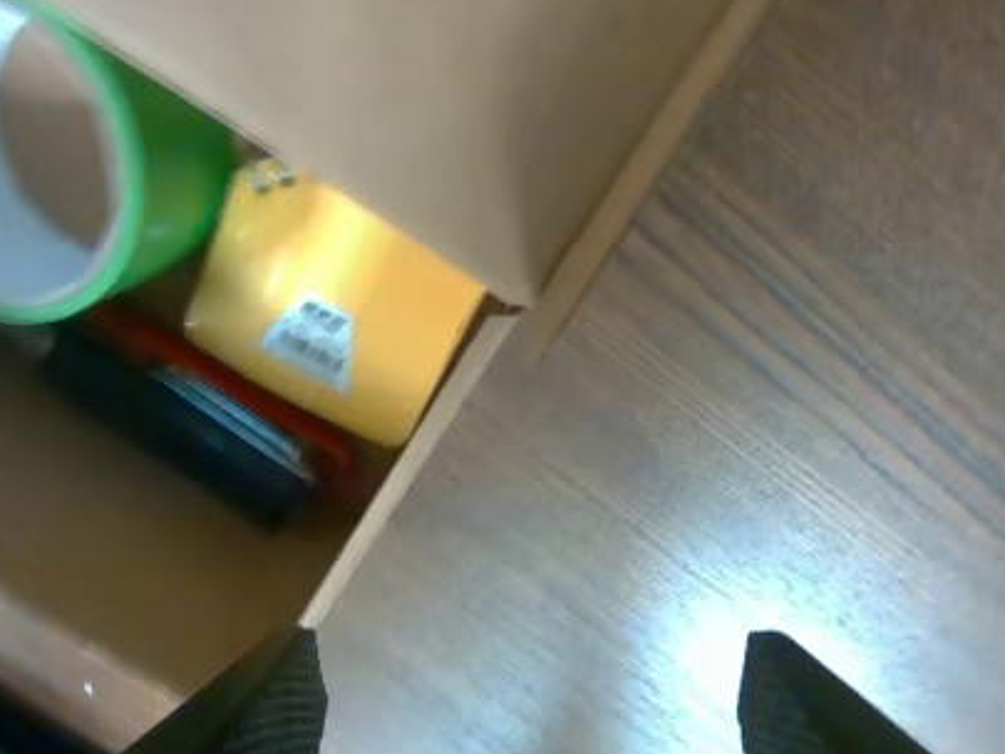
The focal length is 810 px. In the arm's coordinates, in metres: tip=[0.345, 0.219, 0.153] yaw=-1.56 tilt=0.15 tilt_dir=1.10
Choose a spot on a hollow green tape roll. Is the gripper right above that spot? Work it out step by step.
Hollow green tape roll: at (31, 172)
Spot straight below the gripper: (610, 300)
Error right in the image ≈ -0.189 m
Error up in the image ≈ 0.035 m
Image right, in the arm's axes = (cos(yaw), sin(yaw)) = (cos(-1.56), sin(-1.56)) = (0.011, -1.000)
Image up, in the arm's axes = (-sin(yaw), cos(yaw)) = (1.000, 0.011)
Move = error right × image right + error up × image up = -0.189 × (0.011, -1.000) + 0.035 × (1.000, 0.011) = (0.033, 0.189) m
Goal = tip + move = (0.345, 0.219) + (0.033, 0.189) = (0.378, 0.408) m
Distance to move = √(0.033² + 0.189²) = 0.192 m
Lined up (within 0.02 m)? 0.192 ≥ 0.02, so no
